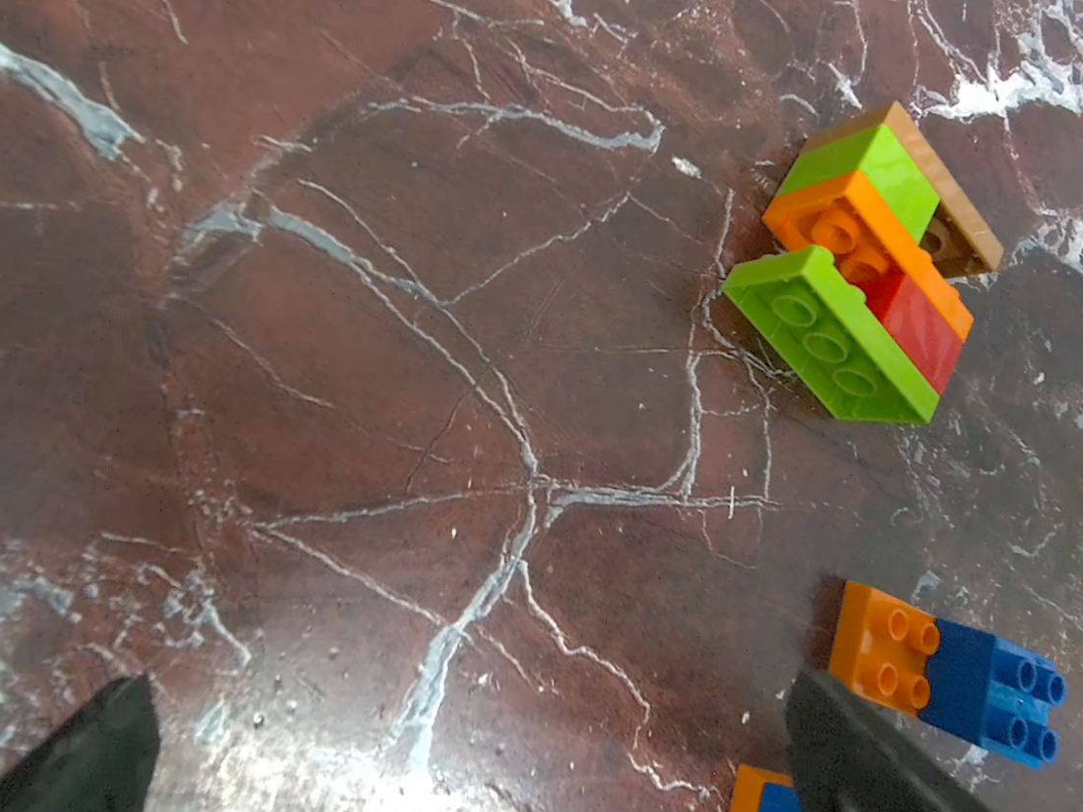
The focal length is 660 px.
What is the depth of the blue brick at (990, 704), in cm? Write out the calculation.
Physical span: about 3.1 cm
Opposite edges: (975, 743), (1014, 645)
Span in the image = sqrt((1014 - 975)^2 + (743 - 645)^2) = 105 px
Depth = focal length * physical span / span in the image = 660 * 3.1 / 105 = 19.5 cm
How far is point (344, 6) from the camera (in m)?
0.167
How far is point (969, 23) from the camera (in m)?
0.269
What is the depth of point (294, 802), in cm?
14.9
